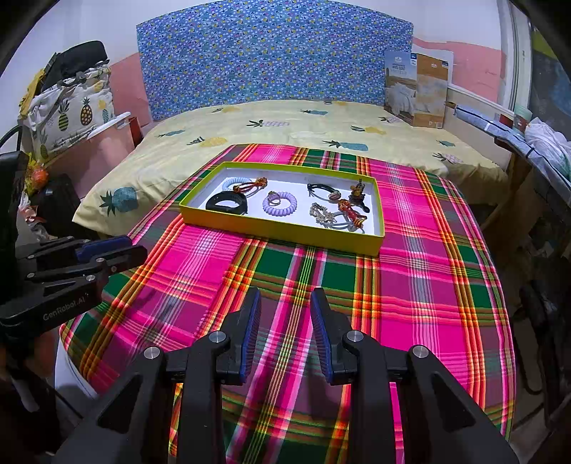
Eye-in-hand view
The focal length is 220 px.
| depth of the point at <308, 274> | 24.2 cm |
| foreground pick, the point at <446, 267> vs the point at <316, 424> | The point at <316, 424> |
| closer: the point at <421, 222> or the point at <182, 332> | The point at <182, 332> |
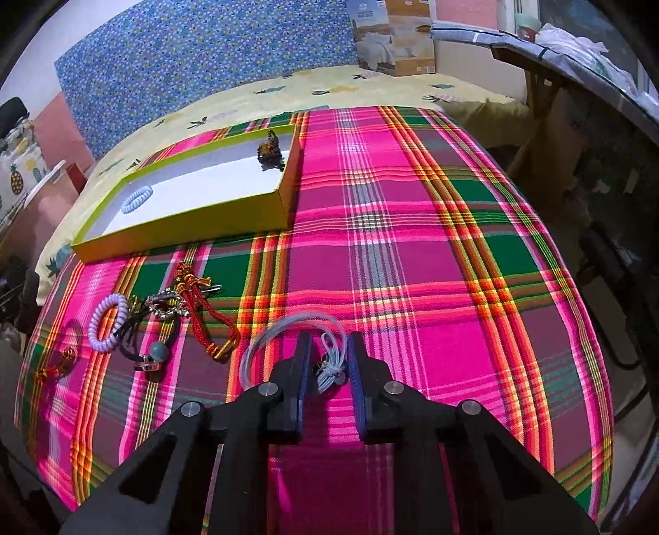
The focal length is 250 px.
| depth of the point at <446, 353> | 11.6 cm |
| foreground pick, the point at <330, 64> vs the point at <536, 257> | The point at <536, 257> |
| closer: the point at <407, 281> or the point at <344, 399> | The point at <344, 399> |
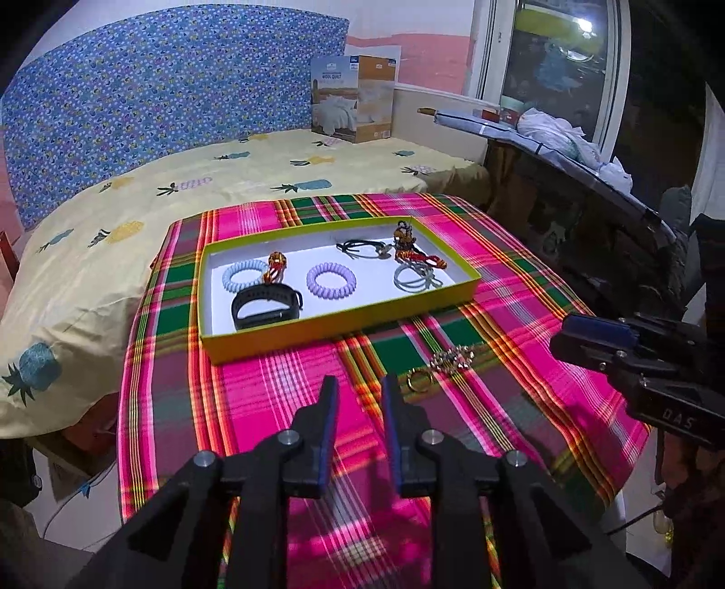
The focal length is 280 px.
| depth of the point at <325, 544> | 12.2 cm |
| foreground pick, the point at <546, 432> vs the point at <437, 275> | The point at <546, 432> |
| closer: the point at <438, 352> or the point at <513, 147> | The point at <438, 352> |
